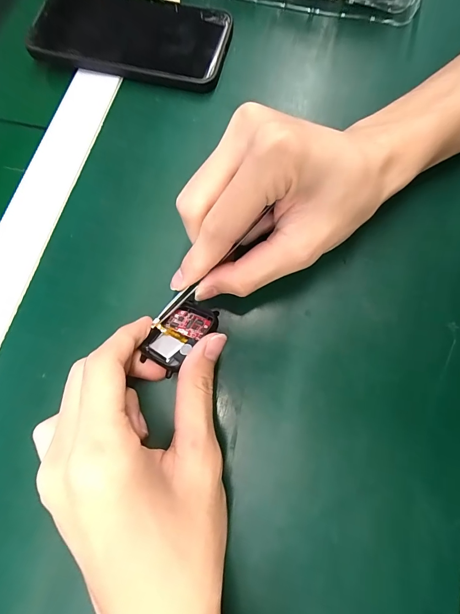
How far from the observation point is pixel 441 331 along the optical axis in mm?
217

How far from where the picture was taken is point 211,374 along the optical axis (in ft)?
0.591

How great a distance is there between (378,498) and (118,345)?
0.168 metres

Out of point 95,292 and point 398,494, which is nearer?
point 398,494

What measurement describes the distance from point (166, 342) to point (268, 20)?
0.987 ft

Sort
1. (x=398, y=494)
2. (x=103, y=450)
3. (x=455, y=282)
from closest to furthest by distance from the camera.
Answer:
(x=103, y=450), (x=398, y=494), (x=455, y=282)

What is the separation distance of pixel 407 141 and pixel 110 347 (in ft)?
0.659

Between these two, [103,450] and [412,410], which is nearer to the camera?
[103,450]

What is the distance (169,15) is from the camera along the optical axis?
0.263 meters

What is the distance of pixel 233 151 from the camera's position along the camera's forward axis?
0.161 m

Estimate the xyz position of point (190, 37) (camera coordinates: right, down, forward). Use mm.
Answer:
(-33, -219, 255)

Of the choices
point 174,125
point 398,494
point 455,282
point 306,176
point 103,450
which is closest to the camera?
point 103,450

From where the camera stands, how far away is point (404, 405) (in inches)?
8.12

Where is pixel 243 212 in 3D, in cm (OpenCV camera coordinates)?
(0.6, -4.7, 16.0)

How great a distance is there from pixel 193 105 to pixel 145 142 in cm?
4.9

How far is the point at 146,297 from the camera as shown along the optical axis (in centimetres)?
22.4

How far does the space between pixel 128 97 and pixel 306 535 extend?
0.329m

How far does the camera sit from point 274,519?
19.0 centimetres

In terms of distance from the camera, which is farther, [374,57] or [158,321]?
[374,57]

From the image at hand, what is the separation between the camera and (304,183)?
0.158m

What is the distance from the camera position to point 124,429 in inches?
5.66

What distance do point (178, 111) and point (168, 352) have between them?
0.192 metres

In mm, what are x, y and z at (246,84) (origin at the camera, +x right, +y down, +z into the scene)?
(13, -180, 257)
